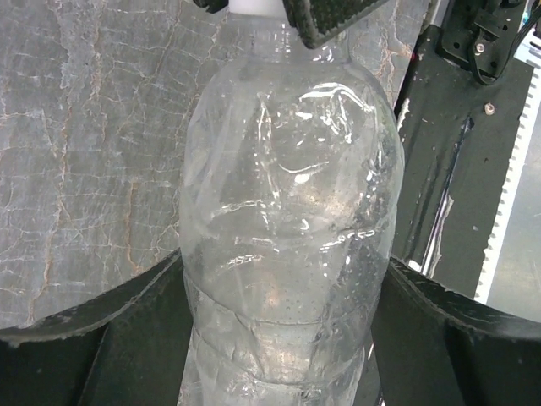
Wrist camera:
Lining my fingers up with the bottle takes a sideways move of 0.3 cm to the right.
